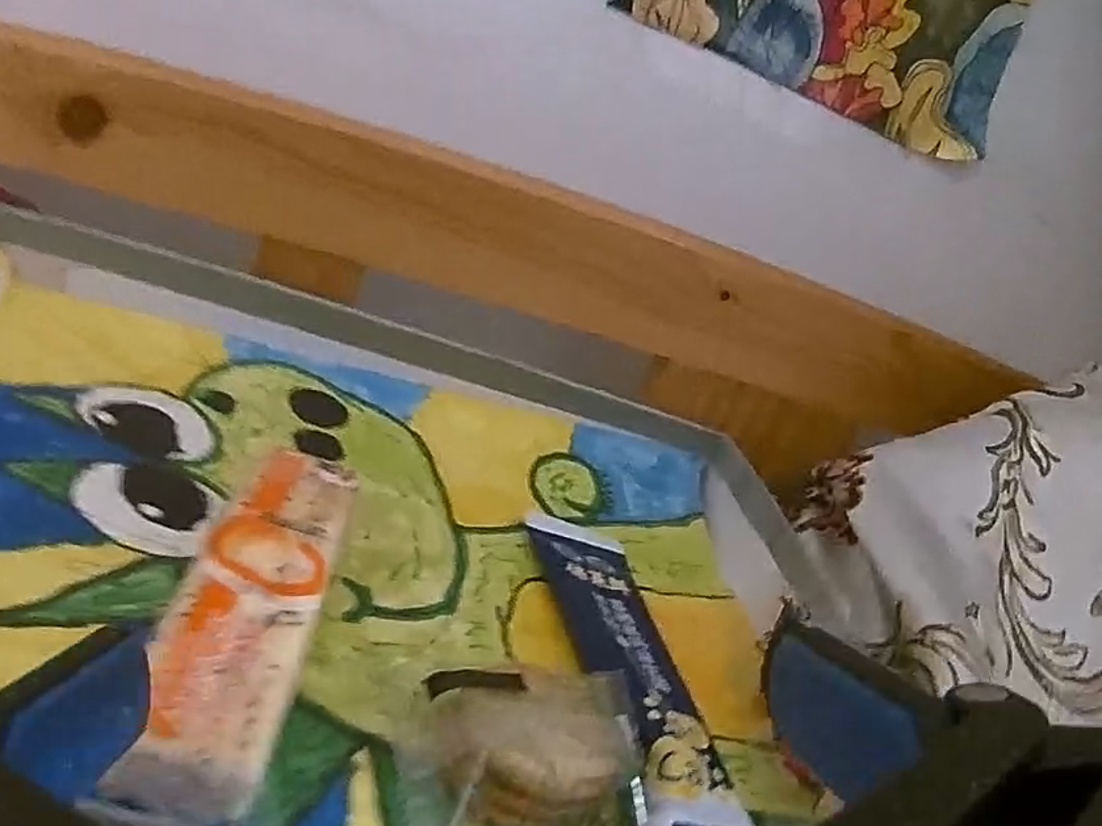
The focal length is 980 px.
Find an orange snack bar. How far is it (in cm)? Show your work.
Position in the image: (243, 645)
Edge pixels: (170, 605), (308, 654)
Span in the image = √((308 - 170)² + (654 - 605)²) = 146 px
True span ≈ 3.6 cm
Depth = focal length × true span / span in the image = 980 × 3.6 / 146 = 24.2 cm
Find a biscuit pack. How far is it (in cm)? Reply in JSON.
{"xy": [531, 749], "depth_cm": 24.2}
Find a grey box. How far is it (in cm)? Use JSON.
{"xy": [399, 343], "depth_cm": 40.7}
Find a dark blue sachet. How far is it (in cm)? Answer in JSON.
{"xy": [645, 695], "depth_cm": 28.8}
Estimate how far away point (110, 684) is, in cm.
11.7
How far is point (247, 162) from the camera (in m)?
0.374
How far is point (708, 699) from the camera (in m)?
0.311
